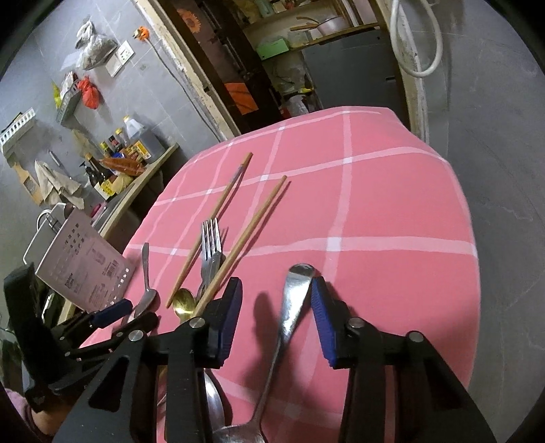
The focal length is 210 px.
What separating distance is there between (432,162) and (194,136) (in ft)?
2.723

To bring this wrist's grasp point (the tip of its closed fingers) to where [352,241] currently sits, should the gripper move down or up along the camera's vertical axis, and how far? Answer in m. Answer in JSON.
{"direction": "up", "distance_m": 0.029}

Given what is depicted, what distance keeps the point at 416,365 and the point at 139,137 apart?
95.1 centimetres

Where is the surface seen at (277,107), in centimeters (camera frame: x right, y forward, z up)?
(2.7, 136.9, 91.3)

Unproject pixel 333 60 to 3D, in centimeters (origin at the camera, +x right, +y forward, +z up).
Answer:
(27.5, 70.0, 77.7)

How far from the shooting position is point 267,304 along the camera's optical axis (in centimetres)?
13.2

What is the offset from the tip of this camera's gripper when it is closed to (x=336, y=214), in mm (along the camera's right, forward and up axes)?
(46, 23, 48)

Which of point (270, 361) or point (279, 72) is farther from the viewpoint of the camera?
point (279, 72)

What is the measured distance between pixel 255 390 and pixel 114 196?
3.384 feet

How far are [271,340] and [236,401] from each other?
4.9 centimetres

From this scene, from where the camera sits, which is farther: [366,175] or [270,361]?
[366,175]

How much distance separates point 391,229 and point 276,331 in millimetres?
96

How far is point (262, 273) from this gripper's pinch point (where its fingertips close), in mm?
25

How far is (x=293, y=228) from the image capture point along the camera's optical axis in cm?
16.8

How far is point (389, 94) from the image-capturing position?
761 mm

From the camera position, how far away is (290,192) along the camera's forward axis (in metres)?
0.205

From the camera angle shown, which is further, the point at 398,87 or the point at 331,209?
the point at 398,87

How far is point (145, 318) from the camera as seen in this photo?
0.159 meters

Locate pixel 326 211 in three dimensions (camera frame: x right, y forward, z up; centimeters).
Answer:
(4.2, 16.1, 1.5)

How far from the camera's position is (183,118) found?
0.685 meters

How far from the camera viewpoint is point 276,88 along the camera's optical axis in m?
1.619

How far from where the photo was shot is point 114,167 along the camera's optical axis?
647 mm

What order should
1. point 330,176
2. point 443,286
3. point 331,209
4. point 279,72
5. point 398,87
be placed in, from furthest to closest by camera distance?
1. point 279,72
2. point 398,87
3. point 330,176
4. point 331,209
5. point 443,286

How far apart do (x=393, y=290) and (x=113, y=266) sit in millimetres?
329

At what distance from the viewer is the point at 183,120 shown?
0.693 metres

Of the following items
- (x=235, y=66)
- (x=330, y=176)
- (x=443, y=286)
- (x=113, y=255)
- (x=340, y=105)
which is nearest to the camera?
(x=443, y=286)

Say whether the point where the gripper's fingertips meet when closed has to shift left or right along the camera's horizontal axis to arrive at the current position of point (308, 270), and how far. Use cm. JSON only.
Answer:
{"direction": "right", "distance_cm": 1.9}
